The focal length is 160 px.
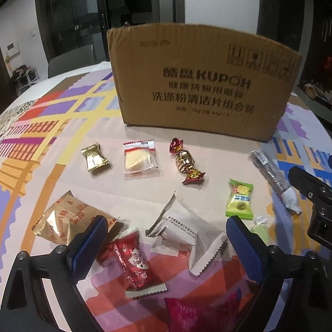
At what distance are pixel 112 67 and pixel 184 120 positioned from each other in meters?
0.12

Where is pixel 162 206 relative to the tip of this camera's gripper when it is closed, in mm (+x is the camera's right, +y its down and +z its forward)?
(-4, 1, 29)

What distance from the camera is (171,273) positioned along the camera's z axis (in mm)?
117

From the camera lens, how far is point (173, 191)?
0.553 feet

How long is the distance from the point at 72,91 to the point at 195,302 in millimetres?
547

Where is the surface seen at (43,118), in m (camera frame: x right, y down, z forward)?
(-0.316, -0.128, 0.303)

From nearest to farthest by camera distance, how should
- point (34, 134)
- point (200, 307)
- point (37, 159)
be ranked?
1. point (200, 307)
2. point (37, 159)
3. point (34, 134)

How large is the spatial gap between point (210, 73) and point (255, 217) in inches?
6.52

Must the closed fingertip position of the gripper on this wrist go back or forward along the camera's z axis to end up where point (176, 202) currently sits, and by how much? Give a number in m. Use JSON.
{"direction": "forward", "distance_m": 0.019}

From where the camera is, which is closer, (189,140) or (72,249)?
(72,249)

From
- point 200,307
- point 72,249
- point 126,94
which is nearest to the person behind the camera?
point 72,249

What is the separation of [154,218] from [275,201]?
14.4 cm

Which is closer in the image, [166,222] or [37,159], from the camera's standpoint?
[166,222]

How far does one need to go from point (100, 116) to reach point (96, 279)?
0.862 ft

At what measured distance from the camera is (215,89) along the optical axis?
165mm

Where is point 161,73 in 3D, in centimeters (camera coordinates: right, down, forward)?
(-0.5, -10.7, 16.1)

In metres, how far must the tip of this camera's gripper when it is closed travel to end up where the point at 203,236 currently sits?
0.04

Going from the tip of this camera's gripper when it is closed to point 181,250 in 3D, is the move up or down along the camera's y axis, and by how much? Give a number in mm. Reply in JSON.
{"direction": "down", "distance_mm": 37}

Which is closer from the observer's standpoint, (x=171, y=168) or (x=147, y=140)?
(x=171, y=168)

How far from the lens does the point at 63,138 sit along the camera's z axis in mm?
239

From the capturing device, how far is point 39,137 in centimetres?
25.2

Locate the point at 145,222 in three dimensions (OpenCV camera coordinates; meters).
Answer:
(-0.020, 0.056, 0.148)

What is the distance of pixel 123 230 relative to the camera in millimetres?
143

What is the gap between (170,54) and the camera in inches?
5.48

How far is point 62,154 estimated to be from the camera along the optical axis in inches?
8.36

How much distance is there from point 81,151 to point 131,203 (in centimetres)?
11.8

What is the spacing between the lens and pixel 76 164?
0.20 meters
